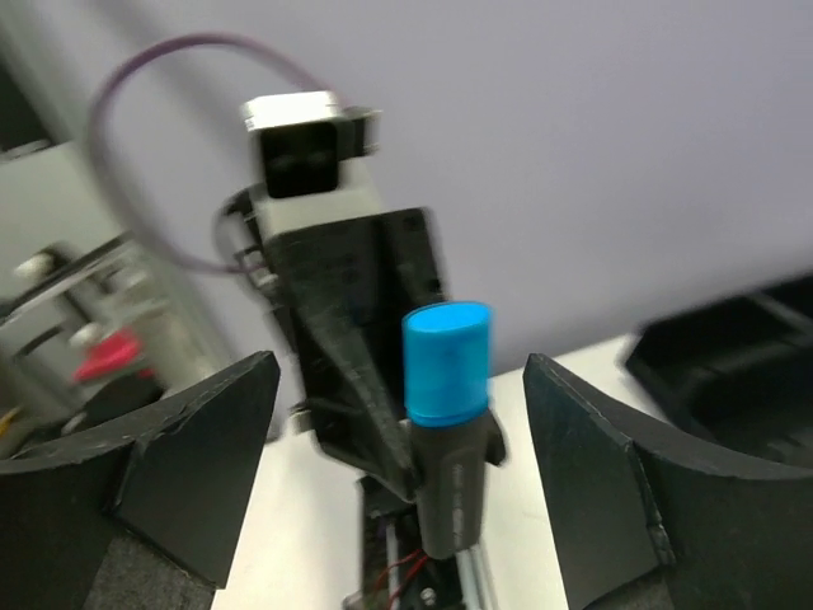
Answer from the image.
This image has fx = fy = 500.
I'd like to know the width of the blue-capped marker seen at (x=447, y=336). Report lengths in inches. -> 1.0 in
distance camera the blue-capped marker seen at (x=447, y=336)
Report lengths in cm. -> 13.3 cm
